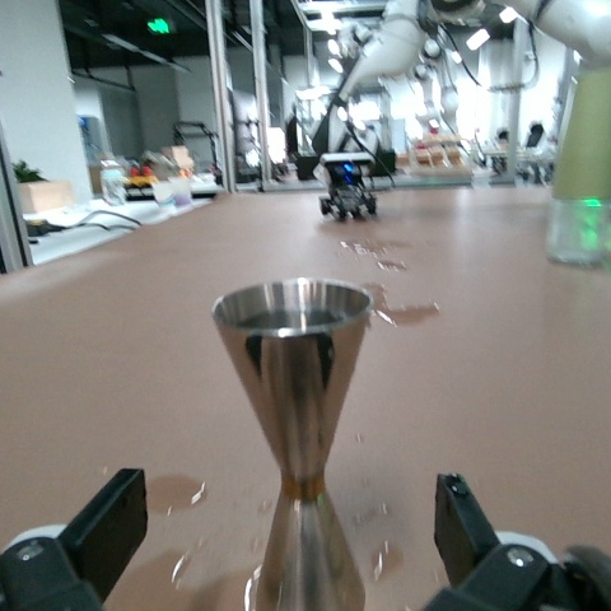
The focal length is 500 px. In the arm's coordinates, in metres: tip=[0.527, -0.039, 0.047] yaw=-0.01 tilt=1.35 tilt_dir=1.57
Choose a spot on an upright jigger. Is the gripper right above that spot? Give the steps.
Upright jigger: pixel (293, 383)
Spot straight below the gripper: (291, 497)
Error right in the image ≈ 0.005 m
Error up in the image ≈ -0.013 m (measured parallel to the ground, though from here the point appears above the landing spot)
Image right, in the arm's axes = (cos(yaw), sin(yaw)) = (cos(-0.01), sin(-0.01)) = (1.000, -0.010)
Image up, in the arm's axes = (-sin(yaw), cos(yaw)) = (0.010, 1.000)
Move = error right × image right + error up × image up = 0.005 × (1.000, -0.010) + (-0.013) × (0.010, 1.000) = (0.005, -0.013) m
Target = tip + move = (0.527, -0.039) + (0.005, -0.013) = (0.532, -0.052) m
Length of the move = √(0.005² + (-0.013)²) = 0.014 m
Lined up (within 0.02 m)? 0.014 < 0.02, so yes
